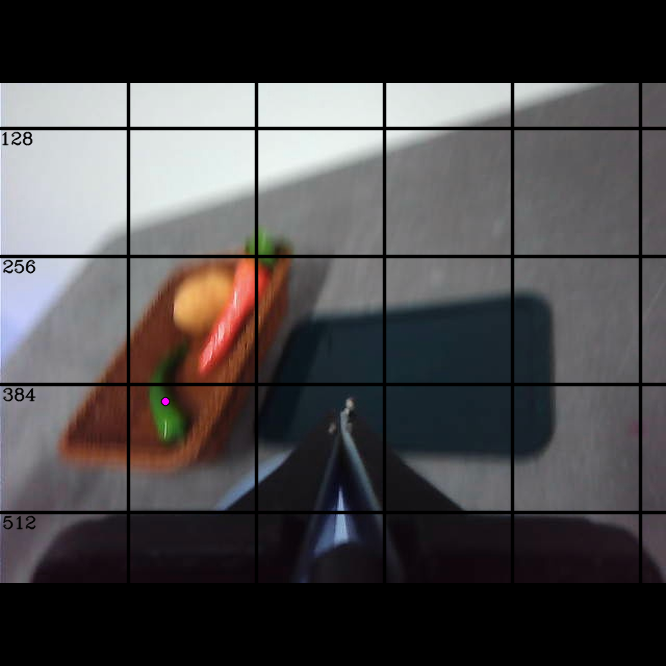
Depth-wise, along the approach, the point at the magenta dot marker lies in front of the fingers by 33.4 centimetres.
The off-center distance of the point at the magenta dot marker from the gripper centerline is 18.7 centimetres left.
